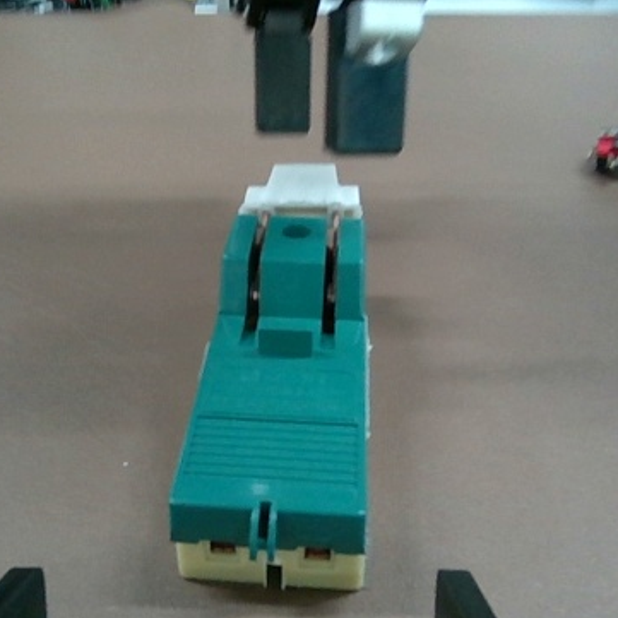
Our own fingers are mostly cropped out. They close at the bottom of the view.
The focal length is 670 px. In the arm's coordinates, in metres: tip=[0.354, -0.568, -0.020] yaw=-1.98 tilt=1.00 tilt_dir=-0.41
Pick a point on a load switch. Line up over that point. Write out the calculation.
Load switch: at (276, 440)
Spot straight below the gripper: (242, 610)
Gap right in the picture ≈ 0.009 m
Gap up in the picture ≈ 0.020 m
Picture right, in the arm's axes = (cos(yaw), sin(yaw)) = (cos(-1.98), sin(-1.98)) = (-0.398, -0.917)
Picture up, in the arm's axes = (-sin(yaw), cos(yaw)) = (0.917, -0.398)
Move = gap right · picture right + gap up · picture up = 0.009 · (-0.398, -0.917) + 0.020 · (0.917, -0.398) = (0.015, -0.016) m
New position = tip + move = (0.354, -0.568) + (0.015, -0.016) = (0.369, -0.584) m
Length of the move = √(0.015² + (-0.016)²) = 0.022 m
Lined up to begin with (within 0.02 m)? 0.022 ≥ 0.02, so no
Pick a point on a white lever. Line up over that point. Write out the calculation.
White lever: at (302, 192)
Spot straight below the gripper: (242, 610)
Gap right in the picture ≈ 0.017 m
Gap up in the picture ≈ 0.113 m
Picture right, in the arm's axes = (cos(yaw), sin(yaw)) = (cos(-1.98), sin(-1.98)) = (-0.398, -0.917)
Picture up, in the arm's axes = (-sin(yaw), cos(yaw)) = (0.917, -0.398)
Move = gap right · picture right + gap up · picture up = 0.017 · (-0.398, -0.917) + 0.113 · (0.917, -0.398) = (0.097, -0.061) m
New position = tip + move = (0.354, -0.568) + (0.097, -0.061) = (0.451, -0.629) m
Length of the move = √(0.097² + (-0.061)²) = 0.115 m
Lined up to begin with (within 0.02 m)? 0.115 ≥ 0.02, so no
